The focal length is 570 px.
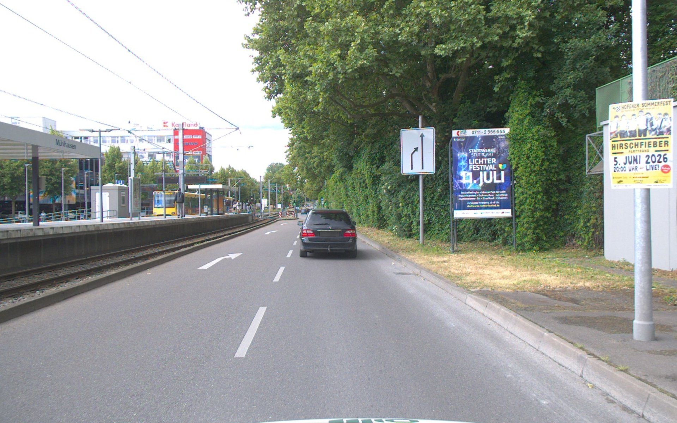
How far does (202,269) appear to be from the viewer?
14.1 metres

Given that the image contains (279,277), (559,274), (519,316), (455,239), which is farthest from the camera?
(455,239)

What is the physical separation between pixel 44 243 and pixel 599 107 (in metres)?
17.1

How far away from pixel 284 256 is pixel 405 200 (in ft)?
26.7

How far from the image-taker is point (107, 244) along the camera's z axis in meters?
22.8

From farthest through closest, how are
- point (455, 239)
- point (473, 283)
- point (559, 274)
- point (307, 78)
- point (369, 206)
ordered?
1. point (369, 206)
2. point (455, 239)
3. point (307, 78)
4. point (559, 274)
5. point (473, 283)

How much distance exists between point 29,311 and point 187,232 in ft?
94.4

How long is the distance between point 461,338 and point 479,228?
51.9 ft

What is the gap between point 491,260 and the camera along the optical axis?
48.3 feet

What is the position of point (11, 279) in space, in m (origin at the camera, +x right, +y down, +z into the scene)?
(-7.90, 1.61, 13.50)

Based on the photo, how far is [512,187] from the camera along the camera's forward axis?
18.0 meters

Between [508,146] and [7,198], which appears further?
[7,198]

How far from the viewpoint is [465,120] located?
68.6 ft

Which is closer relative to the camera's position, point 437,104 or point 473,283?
point 473,283

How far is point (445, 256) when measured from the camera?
52.8ft

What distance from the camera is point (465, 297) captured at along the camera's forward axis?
372 inches

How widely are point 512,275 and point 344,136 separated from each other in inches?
1174

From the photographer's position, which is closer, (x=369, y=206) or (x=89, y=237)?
(x=89, y=237)

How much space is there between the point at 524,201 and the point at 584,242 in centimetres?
208

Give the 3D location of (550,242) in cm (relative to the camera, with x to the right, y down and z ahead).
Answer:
(629, 99, 1731)

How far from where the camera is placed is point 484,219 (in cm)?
2120

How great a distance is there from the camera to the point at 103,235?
22.4m

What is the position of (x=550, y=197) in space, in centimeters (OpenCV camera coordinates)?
(621, -30, 1710)
